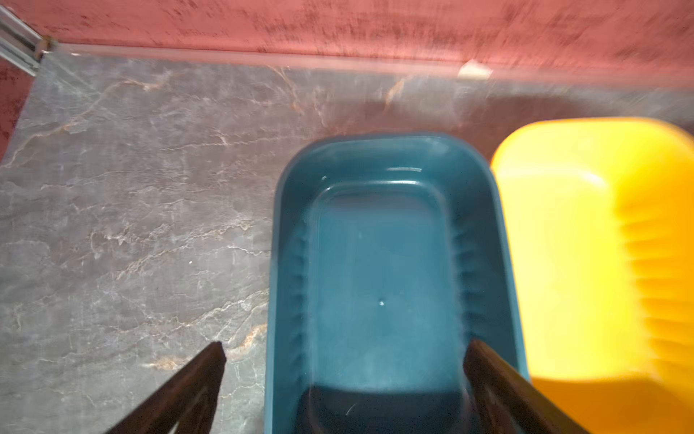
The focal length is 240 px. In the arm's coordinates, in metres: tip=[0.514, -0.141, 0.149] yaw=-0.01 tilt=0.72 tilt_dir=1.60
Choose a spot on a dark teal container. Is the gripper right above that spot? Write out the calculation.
Dark teal container: at (391, 276)
Where the gripper would land: (347, 314)
Error right in the picture ≈ 0.042 m
Error up in the picture ≈ 0.030 m
Picture right, in the arm's axes = (cos(yaw), sin(yaw)) = (cos(-0.01), sin(-0.01)) = (1.000, -0.010)
Picture up, in the arm's axes = (-sin(yaw), cos(yaw)) = (0.010, 1.000)
Move = error right · picture right + error up · picture up = 0.042 · (1.000, -0.010) + 0.030 · (0.010, 1.000) = (0.042, 0.030) m
Goal = tip + move = (0.514, -0.141) + (0.042, 0.030) = (0.556, -0.111) m
Length of the move = √(0.042² + 0.030²) = 0.052 m
Lined up (within 0.02 m)? 0.052 ≥ 0.02, so no
